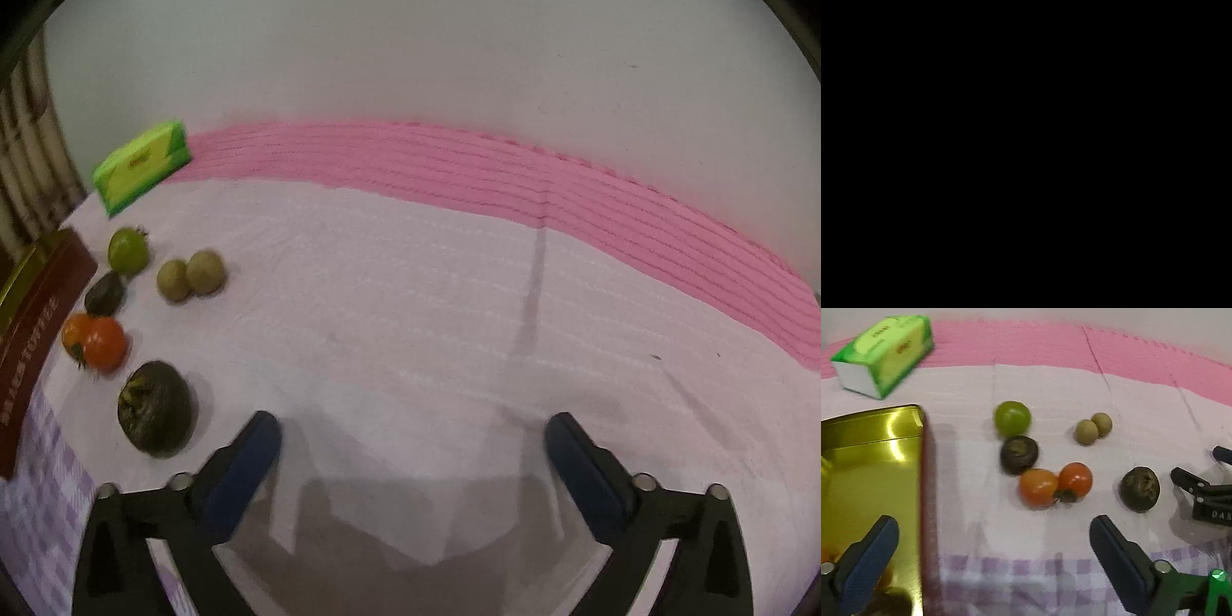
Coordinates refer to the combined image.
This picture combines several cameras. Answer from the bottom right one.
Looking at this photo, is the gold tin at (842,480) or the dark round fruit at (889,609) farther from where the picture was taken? The gold tin.
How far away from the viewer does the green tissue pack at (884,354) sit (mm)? The camera is 256 mm from the green tissue pack at (884,354).
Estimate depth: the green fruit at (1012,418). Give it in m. 0.219 m.
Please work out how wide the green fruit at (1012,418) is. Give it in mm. That'd be about 37 mm.
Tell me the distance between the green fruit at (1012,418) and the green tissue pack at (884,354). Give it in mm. They're about 182 mm apart.
